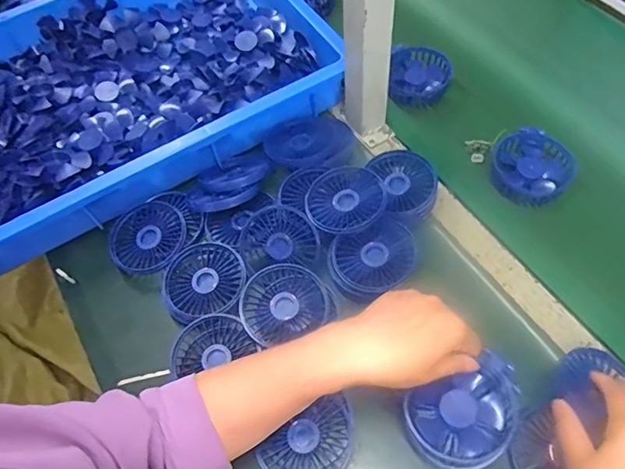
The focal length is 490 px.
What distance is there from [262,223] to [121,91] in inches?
11.14

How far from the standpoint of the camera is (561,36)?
31.13 inches

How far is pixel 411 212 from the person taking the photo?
0.533 m

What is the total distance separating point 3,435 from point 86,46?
22.84 inches

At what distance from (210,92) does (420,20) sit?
1.398ft

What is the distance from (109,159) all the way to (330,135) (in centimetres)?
26.1

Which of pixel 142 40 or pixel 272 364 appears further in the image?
pixel 142 40

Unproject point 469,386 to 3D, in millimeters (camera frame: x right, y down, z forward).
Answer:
(137, 132, 431)

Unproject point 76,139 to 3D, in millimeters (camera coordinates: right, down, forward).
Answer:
(-287, -116, 602)

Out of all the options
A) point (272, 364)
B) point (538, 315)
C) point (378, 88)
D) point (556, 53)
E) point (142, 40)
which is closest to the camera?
point (272, 364)

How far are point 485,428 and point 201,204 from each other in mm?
377

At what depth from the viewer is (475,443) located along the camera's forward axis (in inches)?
16.31

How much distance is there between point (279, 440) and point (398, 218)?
25.2 cm

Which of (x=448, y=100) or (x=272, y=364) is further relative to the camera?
(x=448, y=100)

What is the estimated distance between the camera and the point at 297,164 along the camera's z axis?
1.903 ft

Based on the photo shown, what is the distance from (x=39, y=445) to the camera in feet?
0.920

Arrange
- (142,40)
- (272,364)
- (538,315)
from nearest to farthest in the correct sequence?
1. (272,364)
2. (538,315)
3. (142,40)

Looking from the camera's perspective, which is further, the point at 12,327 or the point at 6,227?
the point at 12,327

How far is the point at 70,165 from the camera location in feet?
1.822

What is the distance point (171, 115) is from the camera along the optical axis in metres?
0.611

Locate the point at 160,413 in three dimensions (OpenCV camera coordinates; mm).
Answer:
(-120, 141, 391)

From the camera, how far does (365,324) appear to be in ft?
1.309

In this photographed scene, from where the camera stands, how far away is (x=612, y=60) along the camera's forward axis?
0.766 m
